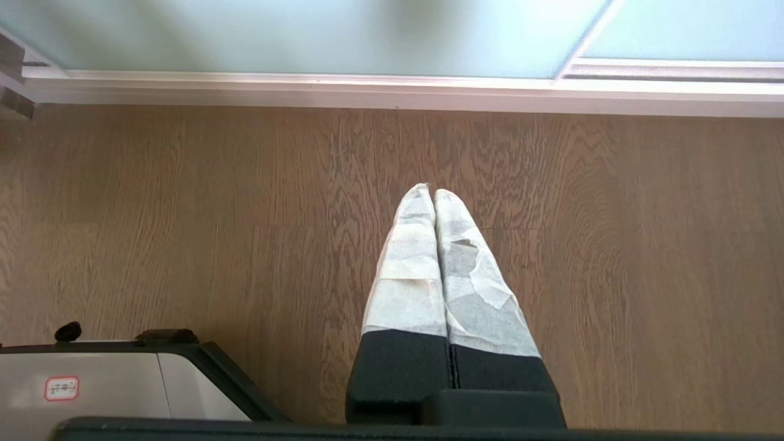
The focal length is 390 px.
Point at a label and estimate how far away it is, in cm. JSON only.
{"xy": [61, 391], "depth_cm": 39.0}
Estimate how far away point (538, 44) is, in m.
0.562
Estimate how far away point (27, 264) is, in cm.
67.2
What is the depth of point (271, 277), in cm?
67.0
